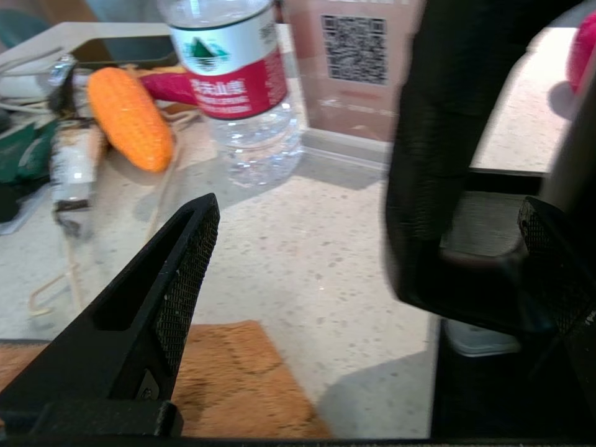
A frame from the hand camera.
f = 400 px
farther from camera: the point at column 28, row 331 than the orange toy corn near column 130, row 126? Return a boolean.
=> false
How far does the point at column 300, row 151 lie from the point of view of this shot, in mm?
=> About 314 mm from the camera.
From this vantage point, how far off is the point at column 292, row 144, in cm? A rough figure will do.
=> It's 30 cm away.
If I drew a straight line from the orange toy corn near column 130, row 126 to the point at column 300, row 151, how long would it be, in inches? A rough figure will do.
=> Close to 5 in.
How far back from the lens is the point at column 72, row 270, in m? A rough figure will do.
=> Approximately 0.27 m.
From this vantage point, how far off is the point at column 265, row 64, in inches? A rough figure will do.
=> The camera is 10 in from the point at column 265, row 64.
